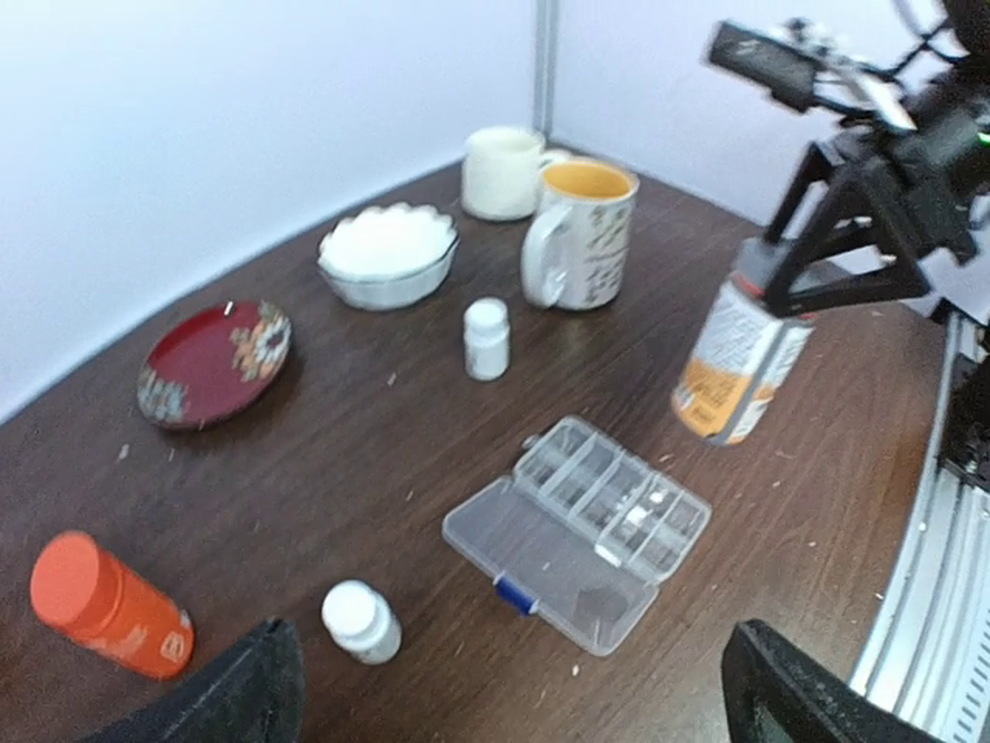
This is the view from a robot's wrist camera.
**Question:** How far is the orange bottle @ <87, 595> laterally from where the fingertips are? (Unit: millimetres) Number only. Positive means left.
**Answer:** 209

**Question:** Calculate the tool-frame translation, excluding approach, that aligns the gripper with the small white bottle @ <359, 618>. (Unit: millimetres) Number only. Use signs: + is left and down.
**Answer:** [77, 116]

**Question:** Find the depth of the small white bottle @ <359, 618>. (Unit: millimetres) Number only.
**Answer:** 237

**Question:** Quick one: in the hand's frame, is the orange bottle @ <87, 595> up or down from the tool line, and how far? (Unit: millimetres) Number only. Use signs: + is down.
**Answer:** 82

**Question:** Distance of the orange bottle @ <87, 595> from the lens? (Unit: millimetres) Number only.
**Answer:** 184

